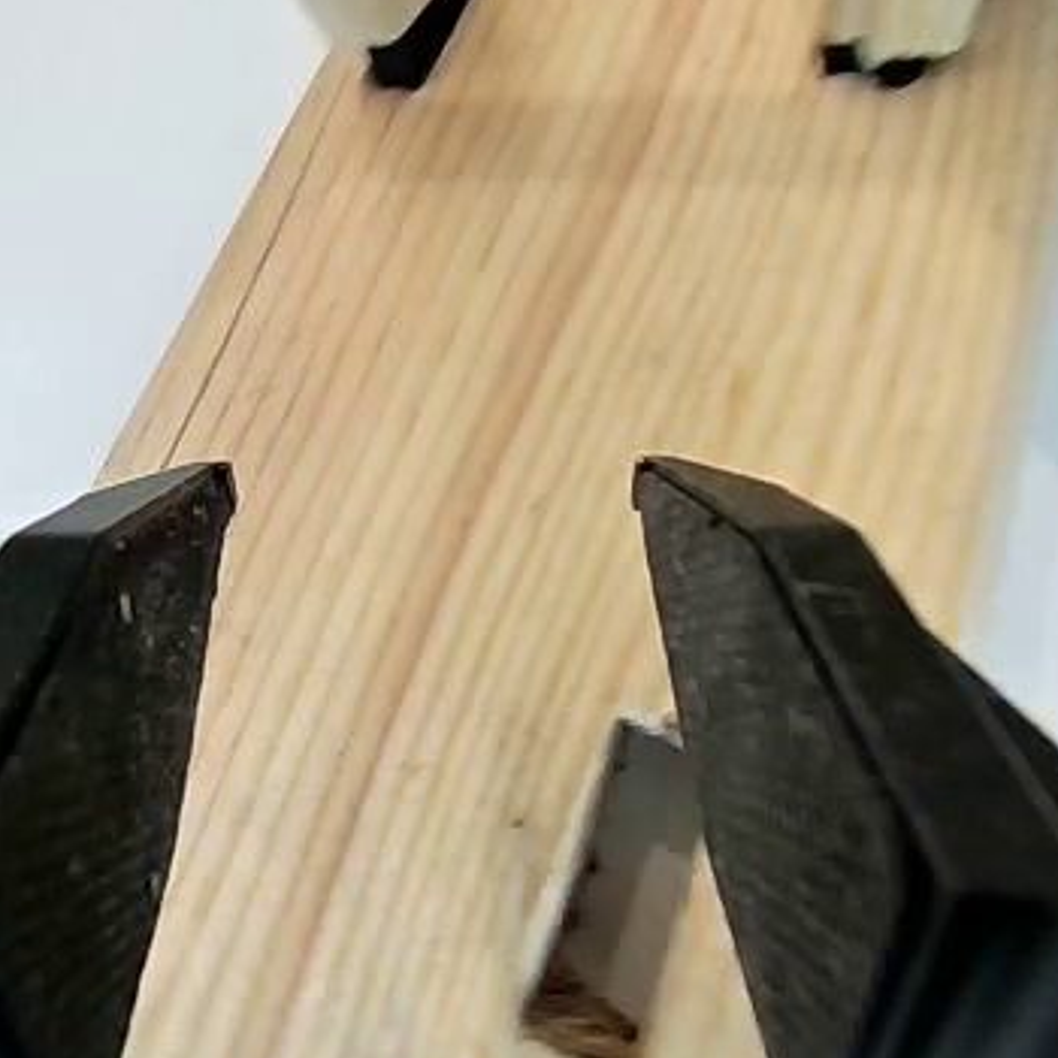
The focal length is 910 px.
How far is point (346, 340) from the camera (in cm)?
18.4
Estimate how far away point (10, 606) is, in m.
0.066
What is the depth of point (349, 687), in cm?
14.9
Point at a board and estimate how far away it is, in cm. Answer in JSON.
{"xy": [630, 240], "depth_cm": 16.6}
